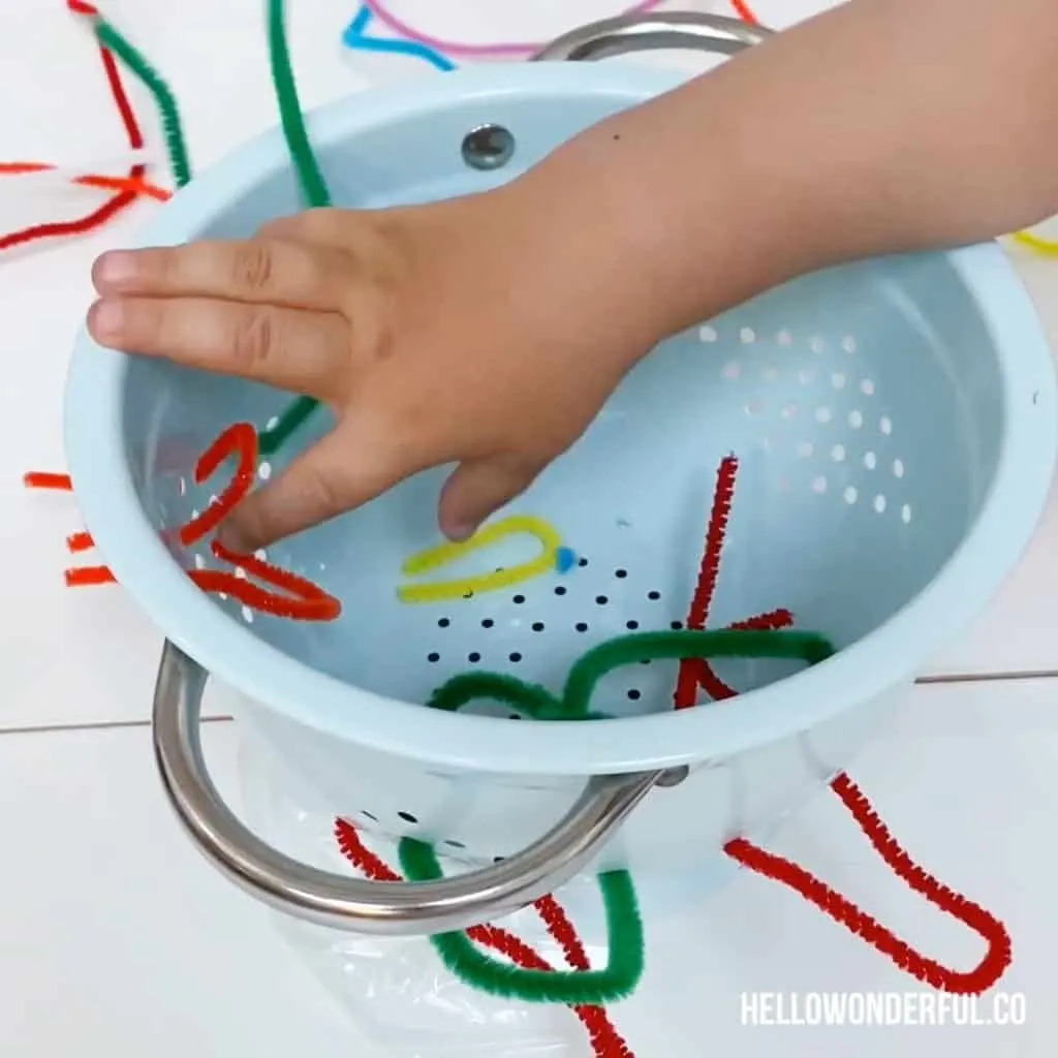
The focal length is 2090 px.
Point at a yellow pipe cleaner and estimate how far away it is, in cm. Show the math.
Location: (473, 546)
Edge pixels: (397, 588), (560, 537)
Span in pixels = sqrt((560 - 397)**2 + (588 - 537)**2) = 171 px
Actual span ~ 4.4 cm
Depth = focal length * actual span / span in pixels = 2090 * 4.4 / 171 = 53.8 cm
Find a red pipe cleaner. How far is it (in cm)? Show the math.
Location: (874, 927)
Edge pixels: (737, 838), (1005, 971)
Span in pixels = sqrt((1005 - 737)**2 + (971 - 838)**2) = 299 px
Actual span ~ 6.8 cm
Depth = focal length * actual span / span in pixels = 2090 * 6.8 / 299 = 47.5 cm
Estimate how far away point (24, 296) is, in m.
0.592
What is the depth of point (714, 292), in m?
0.450
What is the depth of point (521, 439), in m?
0.456
